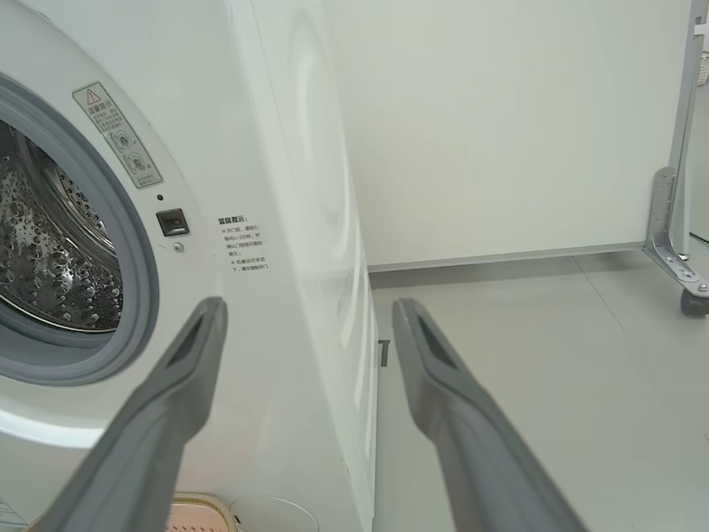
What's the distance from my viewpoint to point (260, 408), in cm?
36.5cm

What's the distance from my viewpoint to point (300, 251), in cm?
30.6cm

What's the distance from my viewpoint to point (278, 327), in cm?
32.0cm

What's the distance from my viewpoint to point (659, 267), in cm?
92.8cm

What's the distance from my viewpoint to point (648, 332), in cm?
76.7cm

